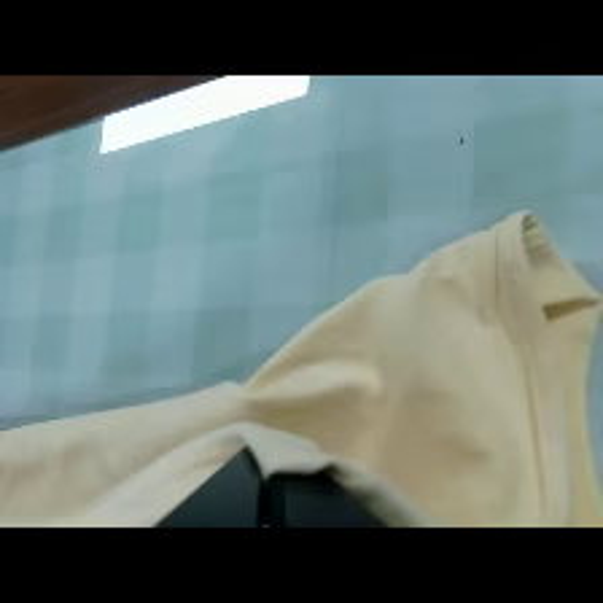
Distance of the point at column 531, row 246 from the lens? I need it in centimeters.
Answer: Looks like 25.8 centimeters.
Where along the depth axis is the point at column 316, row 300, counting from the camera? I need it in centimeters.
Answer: It's 32.6 centimeters away.
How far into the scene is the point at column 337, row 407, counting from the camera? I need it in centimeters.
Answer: Roughly 27.5 centimeters.
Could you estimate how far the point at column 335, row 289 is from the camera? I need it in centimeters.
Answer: About 32.1 centimeters from the camera.
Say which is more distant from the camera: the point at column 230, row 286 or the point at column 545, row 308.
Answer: The point at column 230, row 286 sits farther back.
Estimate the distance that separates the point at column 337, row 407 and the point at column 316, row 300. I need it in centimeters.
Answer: Best guess: 7.3 centimeters.
